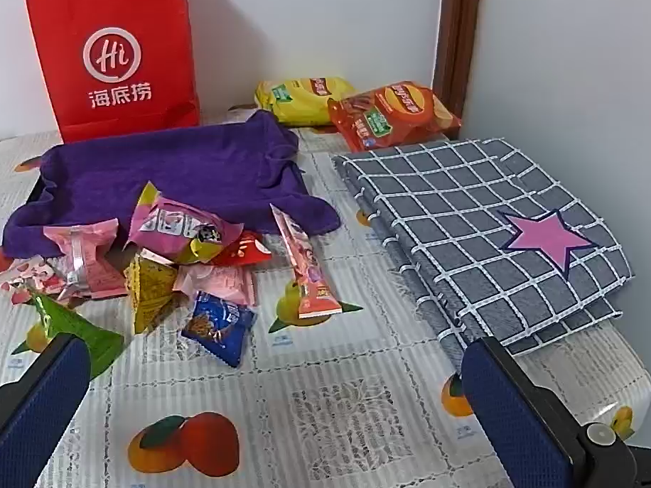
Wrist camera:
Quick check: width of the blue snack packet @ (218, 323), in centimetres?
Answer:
It measures about 4.8 cm.
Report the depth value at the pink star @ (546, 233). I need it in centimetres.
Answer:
It's 42.1 cm away.
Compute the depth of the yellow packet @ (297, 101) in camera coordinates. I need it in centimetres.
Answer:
It's roughly 67.0 cm from the lens.
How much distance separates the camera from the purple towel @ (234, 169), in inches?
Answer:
It's about 23.0 in away.
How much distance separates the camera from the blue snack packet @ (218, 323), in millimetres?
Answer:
The blue snack packet @ (218, 323) sits about 358 mm away.
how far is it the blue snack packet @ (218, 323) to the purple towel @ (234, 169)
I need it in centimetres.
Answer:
approx 27.2 cm
